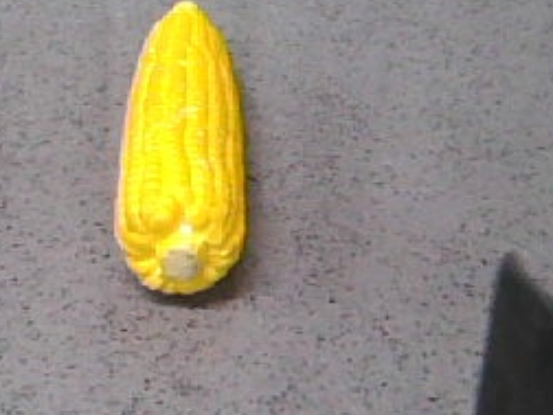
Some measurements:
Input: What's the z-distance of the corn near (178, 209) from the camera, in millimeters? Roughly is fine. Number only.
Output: 385
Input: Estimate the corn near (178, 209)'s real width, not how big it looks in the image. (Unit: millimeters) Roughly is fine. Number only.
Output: 47
